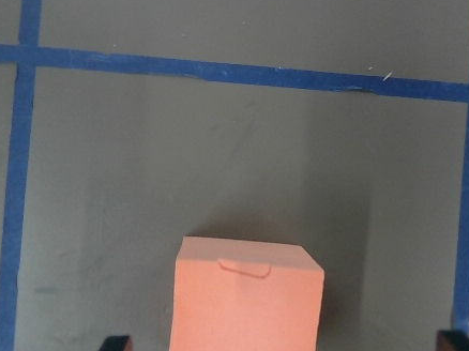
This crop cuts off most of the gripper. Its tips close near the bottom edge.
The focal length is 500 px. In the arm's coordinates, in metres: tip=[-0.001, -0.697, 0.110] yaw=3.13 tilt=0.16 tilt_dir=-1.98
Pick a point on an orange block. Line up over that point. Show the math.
Orange block: at (247, 298)
Spot straight below the gripper: (268, 312)
Offset right in the picture ≈ -0.008 m
Offset up in the picture ≈ 0.006 m
Picture right, in the arm's axes = (cos(yaw), sin(yaw)) = (cos(3.13), sin(3.13)) = (-1.000, 0.012)
Picture up, in the arm's axes = (-sin(yaw), cos(yaw)) = (-0.012, -1.000)
Move = offset right · picture right + offset up · picture up = -0.008 · (-1.000, 0.012) + 0.006 · (-0.012, -1.000) = (0.008, -0.006) m
New position = tip + move = (-0.001, -0.697) + (0.008, -0.006) = (0.007, -0.703) m
Length of the move = √(0.008² + (-0.006)²) = 0.010 m
Lined up already (within 0.02 m)? 0.010 < 0.02, so yes
